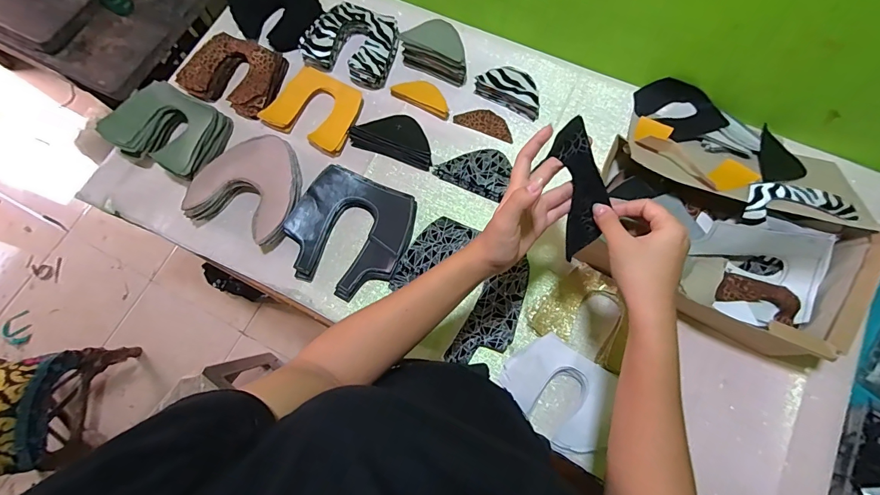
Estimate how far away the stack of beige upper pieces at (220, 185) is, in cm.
64.7
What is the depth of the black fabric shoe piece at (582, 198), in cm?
39.9
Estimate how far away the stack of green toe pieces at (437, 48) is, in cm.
68.6
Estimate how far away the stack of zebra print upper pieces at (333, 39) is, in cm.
71.0
